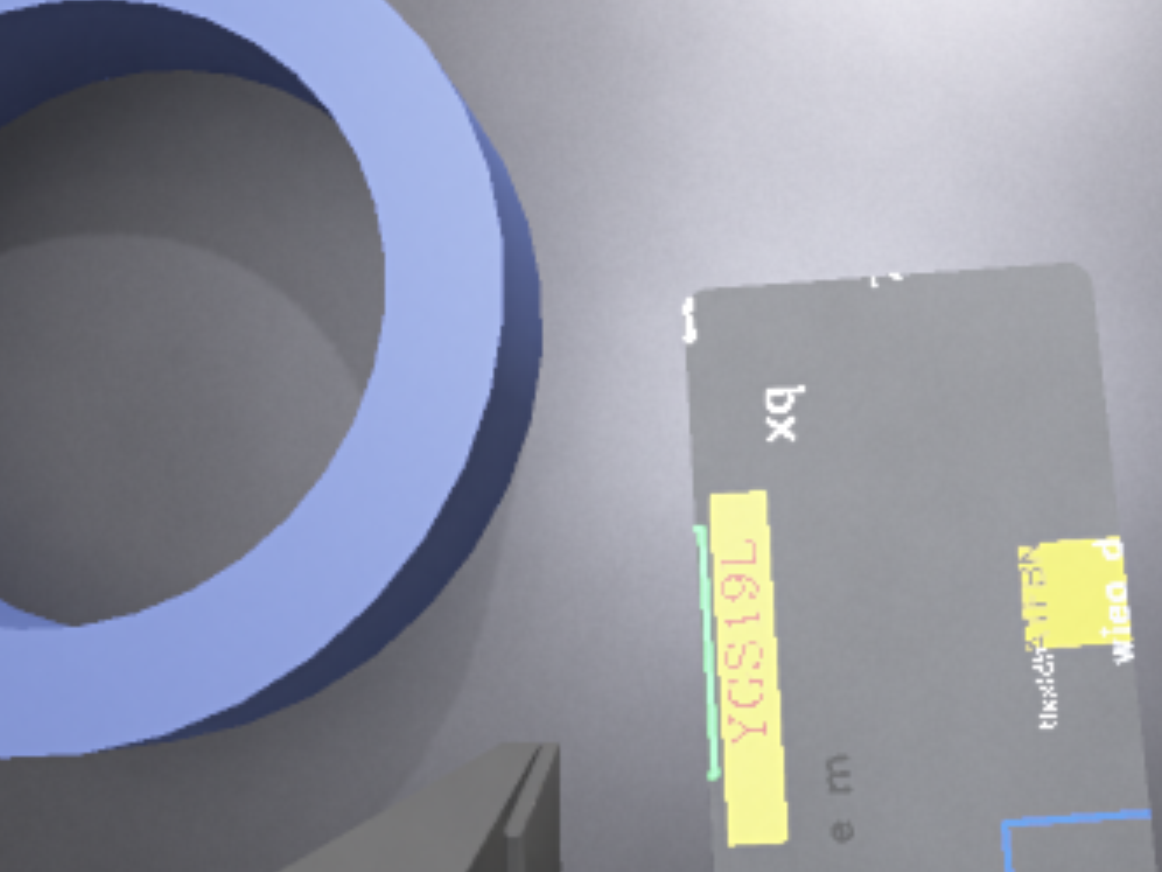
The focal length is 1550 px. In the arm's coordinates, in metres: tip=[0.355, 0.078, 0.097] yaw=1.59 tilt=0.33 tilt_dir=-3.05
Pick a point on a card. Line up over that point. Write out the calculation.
Card: at (915, 593)
Going straight down, the gripper lands at: (898, 753)
Error right in the picture ≈ 0.001 m
Error up in the picture ≈ 0.020 m
Picture right, in the arm's axes = (cos(yaw), sin(yaw)) = (cos(1.59), sin(1.59)) = (-0.019, 1.000)
Picture up, in the arm's axes = (-sin(yaw), cos(yaw)) = (-1.000, -0.019)
Move = error right × picture right + error up × picture up = 0.001 × (-0.019, 1.000) + 0.020 × (-1.000, -0.019) = (-0.020, 0.001) m
New position = tip + move = (0.355, 0.078) + (-0.020, 0.001) = (0.335, 0.079) m
Distance to move = √((-0.020)² + 0.001²) = 0.02002 m
Lined up to begin with (within 0.02 m)? 0.02002 ≥ 0.02, so no
